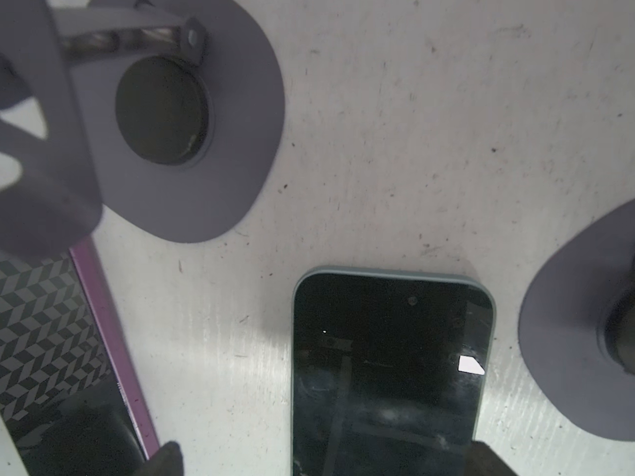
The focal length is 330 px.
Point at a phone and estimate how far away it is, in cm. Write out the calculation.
Location: (392, 334)
Edges: (292, 410), (476, 413)
Apparent size = sqrt((476 - 292)^2 + (413 - 410)^2) = 184 px
Actual size: about 7.3 cm
Distance from the camera = focal length * actual size / apparent size = 330 * 7.3 / 184 = 13.1 cm
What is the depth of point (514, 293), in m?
0.121
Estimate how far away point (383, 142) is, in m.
0.116
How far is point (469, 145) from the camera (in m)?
0.113
